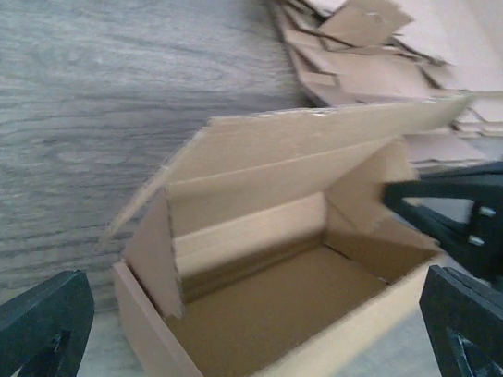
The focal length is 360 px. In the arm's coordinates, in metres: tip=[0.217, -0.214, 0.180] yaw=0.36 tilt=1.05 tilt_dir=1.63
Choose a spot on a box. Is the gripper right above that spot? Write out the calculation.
Box: pixel (266, 265)
Where the gripper would land: (134, 340)
Error right in the image ≈ 0.088 m
Error up in the image ≈ 0.053 m
Image right, in the arm's axes = (cos(yaw), sin(yaw)) = (cos(0.36), sin(0.36)) = (0.936, 0.352)
Image up, in the arm's axes = (-sin(yaw), cos(yaw)) = (-0.352, 0.936)
Move = error right × image right + error up × image up = 0.088 × (0.936, 0.352) + 0.053 × (-0.352, 0.936) = (0.064, 0.081) m
Target = tip + move = (0.217, -0.214) + (0.064, 0.081) = (0.281, -0.133) m
Length of the move = √(0.064² + 0.081²) = 0.103 m
Lined up (within 0.02 m)? 0.103 ≥ 0.02, so no
